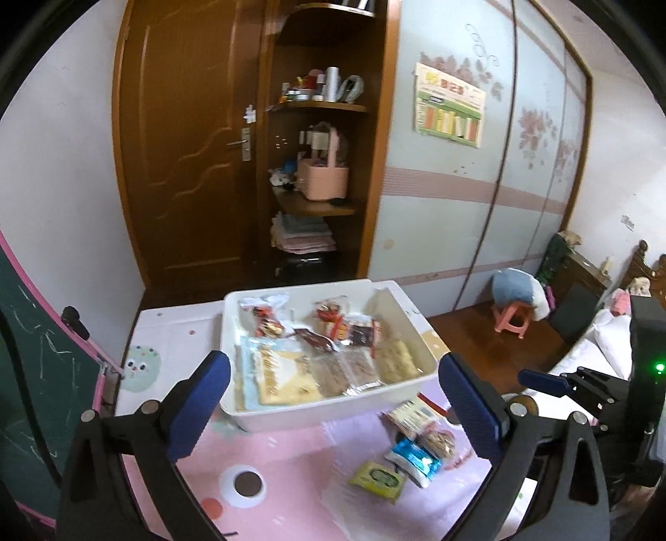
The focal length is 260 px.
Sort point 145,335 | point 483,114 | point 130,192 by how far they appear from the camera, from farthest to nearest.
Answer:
point 130,192
point 483,114
point 145,335

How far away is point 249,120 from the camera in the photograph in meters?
1.126

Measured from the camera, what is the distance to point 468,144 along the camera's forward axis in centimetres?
91.0

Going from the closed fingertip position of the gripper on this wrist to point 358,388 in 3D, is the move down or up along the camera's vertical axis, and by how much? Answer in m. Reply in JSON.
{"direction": "down", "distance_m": 0.124}

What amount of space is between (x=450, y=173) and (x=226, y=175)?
3.813 ft

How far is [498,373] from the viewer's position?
120.8cm

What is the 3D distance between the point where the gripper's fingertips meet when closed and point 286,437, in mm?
285

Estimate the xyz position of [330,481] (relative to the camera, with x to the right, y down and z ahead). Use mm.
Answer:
(-1, 274, 274)

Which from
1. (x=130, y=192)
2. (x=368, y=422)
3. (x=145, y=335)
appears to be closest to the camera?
(x=368, y=422)

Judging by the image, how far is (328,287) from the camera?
1.652ft

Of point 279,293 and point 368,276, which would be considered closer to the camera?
point 279,293

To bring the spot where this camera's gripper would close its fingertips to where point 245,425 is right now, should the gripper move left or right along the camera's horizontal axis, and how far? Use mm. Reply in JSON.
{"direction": "left", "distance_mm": 119}

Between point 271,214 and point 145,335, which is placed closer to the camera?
point 145,335

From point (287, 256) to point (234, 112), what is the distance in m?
0.853

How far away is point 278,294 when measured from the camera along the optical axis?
478mm

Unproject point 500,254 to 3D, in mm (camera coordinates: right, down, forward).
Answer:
(1151, -192, 1456)

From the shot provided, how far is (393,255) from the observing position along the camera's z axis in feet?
3.759

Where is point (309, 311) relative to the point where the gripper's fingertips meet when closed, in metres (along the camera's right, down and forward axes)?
(-0.044, 0.025, 0.391)

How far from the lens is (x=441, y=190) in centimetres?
101.7

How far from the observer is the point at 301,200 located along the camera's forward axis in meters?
1.067

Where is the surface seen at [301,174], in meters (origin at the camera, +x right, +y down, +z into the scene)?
(-0.137, -0.492, 1.088)

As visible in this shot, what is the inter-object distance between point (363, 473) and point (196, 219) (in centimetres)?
151.1

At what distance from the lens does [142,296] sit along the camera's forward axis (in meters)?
1.369

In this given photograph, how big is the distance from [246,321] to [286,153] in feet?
3.757

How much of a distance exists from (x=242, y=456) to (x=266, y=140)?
1398 millimetres

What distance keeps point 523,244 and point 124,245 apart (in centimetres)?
269.2

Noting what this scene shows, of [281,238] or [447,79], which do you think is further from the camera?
[281,238]
